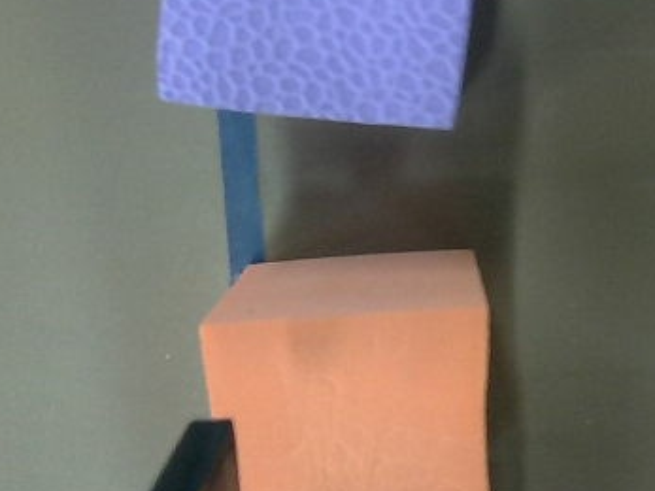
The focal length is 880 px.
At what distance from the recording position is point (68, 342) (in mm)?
258

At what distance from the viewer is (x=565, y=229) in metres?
0.23

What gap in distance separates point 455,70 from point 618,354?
111 millimetres

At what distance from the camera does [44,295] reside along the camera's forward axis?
0.839 feet

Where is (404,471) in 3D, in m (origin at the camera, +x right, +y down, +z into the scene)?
(0.017, 0.049, 0.194)

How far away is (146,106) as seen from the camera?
9.47 inches

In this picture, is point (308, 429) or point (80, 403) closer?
point (308, 429)

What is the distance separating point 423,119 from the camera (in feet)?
0.56

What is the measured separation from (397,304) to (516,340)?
65 millimetres

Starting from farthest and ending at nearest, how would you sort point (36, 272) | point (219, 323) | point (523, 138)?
1. point (36, 272)
2. point (523, 138)
3. point (219, 323)

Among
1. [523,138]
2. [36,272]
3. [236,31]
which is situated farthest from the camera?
[36,272]

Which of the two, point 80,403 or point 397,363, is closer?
point 397,363

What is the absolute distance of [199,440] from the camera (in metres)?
0.14

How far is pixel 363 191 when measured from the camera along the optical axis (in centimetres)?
23.9

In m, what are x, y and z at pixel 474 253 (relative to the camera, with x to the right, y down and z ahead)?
(0.040, 0.002, 0.238)

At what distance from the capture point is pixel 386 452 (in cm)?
19.4

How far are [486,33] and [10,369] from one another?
16.2 centimetres

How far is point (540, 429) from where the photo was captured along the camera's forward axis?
0.811ft

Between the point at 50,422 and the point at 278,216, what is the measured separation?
9.0 cm

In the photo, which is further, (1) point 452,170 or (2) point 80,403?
(2) point 80,403

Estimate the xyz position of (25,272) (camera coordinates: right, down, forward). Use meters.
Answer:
(-0.082, 0.007, 0.255)

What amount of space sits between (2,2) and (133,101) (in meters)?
0.04

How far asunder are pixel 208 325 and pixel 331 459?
4.0cm
